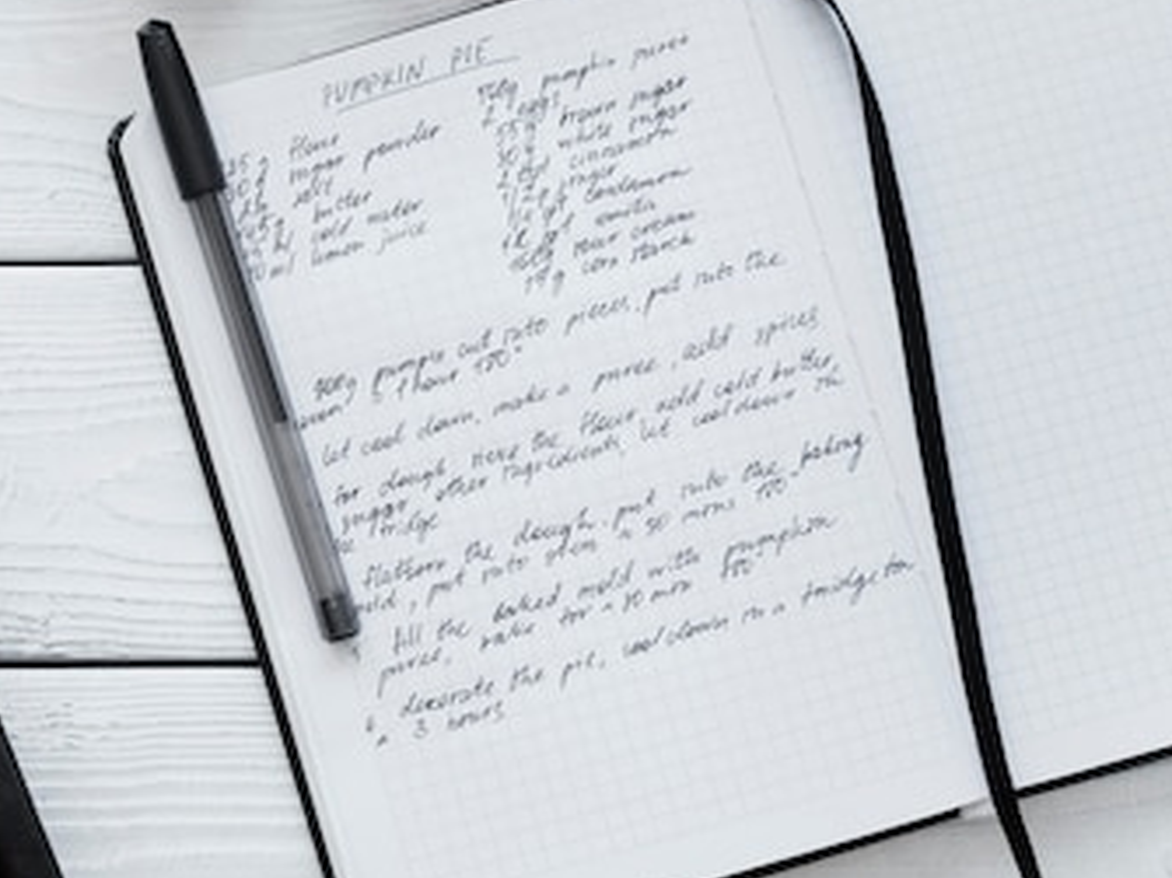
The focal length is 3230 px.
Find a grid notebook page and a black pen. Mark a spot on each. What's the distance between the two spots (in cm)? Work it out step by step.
Grid notebook page: at (575, 473), depth: about 75.1 cm
Black pen: at (243, 327), depth: about 74.8 cm
Difference across the image: about 8.5 cm
Depth difference = 75.1 - 74.8 = 0.3 cm
Total distance = sqrt(difference across the image^2 + depth difference^2) = sqrt(8.5^2 + 0.3^2) = 8.5 cm
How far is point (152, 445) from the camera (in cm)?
76.0
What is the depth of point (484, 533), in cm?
75.0
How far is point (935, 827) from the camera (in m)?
0.744
